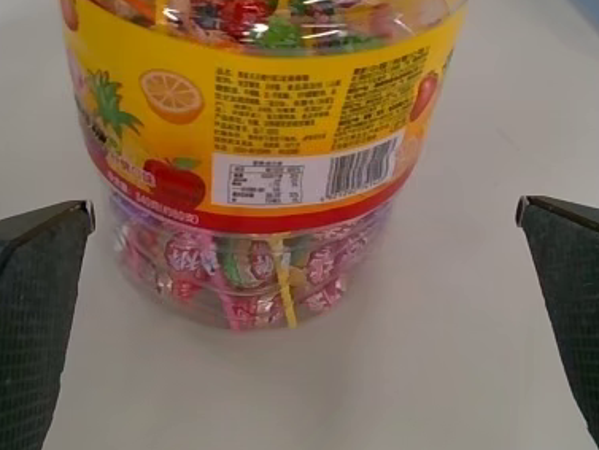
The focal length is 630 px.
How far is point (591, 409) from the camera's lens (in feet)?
0.27

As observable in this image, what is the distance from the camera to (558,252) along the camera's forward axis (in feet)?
0.31

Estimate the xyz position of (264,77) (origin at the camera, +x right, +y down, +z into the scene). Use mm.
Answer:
(-8, -33, 139)

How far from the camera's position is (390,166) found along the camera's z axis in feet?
0.61

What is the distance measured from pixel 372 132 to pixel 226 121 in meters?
0.04

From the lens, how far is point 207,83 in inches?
5.55

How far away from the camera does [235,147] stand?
15.6 cm

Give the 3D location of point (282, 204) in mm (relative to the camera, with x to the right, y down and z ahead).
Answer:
(-5, -6, 177)

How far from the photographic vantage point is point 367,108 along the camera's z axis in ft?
0.52

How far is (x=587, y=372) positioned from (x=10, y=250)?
75 mm

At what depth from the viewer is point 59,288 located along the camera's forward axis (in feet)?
0.29

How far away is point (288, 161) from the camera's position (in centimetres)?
16.2

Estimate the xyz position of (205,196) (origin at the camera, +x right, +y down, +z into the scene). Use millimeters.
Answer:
(-26, -8, 173)

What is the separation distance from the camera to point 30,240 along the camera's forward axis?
0.256ft

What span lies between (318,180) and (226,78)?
4.4 centimetres
